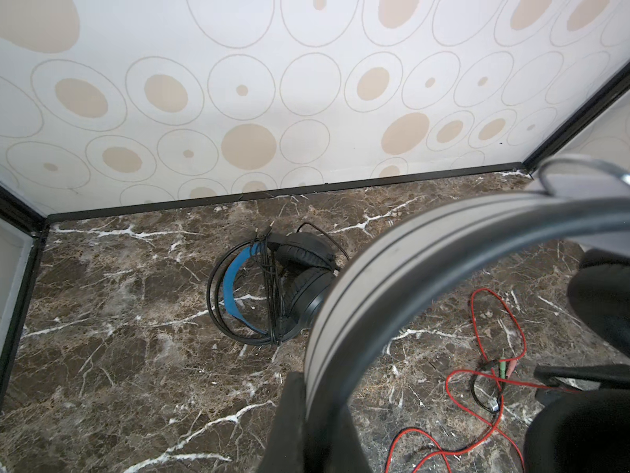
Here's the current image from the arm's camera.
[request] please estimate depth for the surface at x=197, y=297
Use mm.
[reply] 467mm
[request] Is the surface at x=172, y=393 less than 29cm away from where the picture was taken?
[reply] no
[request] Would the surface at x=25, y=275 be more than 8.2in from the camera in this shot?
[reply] yes
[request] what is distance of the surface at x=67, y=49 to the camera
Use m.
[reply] 0.32m
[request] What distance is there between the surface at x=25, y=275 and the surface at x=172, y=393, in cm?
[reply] 35cm
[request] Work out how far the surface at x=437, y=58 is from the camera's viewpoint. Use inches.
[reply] 18in
